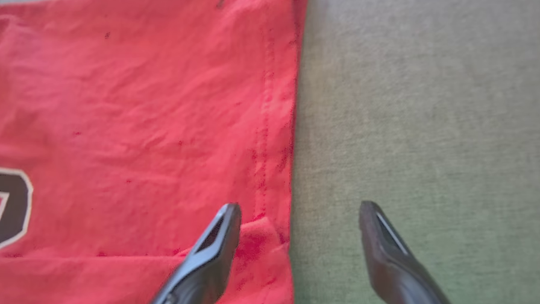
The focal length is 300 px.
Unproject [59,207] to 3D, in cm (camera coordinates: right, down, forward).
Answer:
(-10.7, 2.9, 15.6)

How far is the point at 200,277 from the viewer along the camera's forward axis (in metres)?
0.08

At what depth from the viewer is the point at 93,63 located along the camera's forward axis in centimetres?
18.5

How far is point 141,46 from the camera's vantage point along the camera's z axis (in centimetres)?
18.2

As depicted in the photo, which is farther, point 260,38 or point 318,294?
point 260,38

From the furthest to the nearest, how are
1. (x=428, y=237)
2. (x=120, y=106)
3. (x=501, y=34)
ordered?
(x=120, y=106), (x=501, y=34), (x=428, y=237)

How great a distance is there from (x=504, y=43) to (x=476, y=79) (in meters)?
0.03

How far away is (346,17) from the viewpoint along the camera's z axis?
16.9 centimetres

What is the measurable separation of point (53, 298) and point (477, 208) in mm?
193

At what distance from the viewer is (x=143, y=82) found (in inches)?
6.81

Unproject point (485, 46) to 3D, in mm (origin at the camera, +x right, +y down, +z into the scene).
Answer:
(104, -51, 140)

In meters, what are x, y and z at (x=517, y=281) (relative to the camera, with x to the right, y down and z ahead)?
(0.097, 0.050, 0.103)

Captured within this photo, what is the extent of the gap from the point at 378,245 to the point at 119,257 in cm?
11.7

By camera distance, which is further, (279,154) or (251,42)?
(251,42)

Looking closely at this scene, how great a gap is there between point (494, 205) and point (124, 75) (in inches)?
7.69

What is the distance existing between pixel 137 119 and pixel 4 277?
0.10 meters

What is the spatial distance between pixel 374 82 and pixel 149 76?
0.395 feet

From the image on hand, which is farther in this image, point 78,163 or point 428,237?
point 78,163

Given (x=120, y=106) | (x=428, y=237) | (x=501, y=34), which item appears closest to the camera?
(x=428, y=237)

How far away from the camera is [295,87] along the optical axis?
148 millimetres

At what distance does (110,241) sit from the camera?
0.473ft

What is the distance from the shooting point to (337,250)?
0.409 ft

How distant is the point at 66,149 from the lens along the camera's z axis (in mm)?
165
